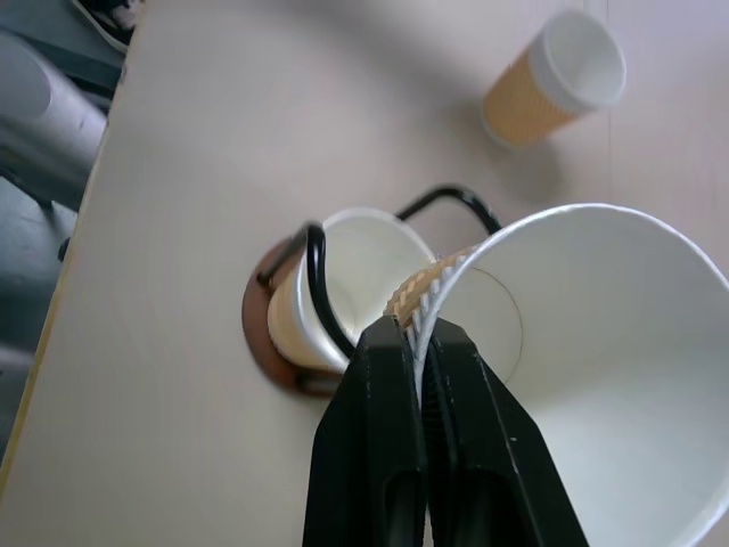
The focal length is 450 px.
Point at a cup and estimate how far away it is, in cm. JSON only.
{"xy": [567, 74], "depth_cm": 32.1}
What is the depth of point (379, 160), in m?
0.314
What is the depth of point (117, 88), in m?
0.258
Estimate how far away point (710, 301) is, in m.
0.087
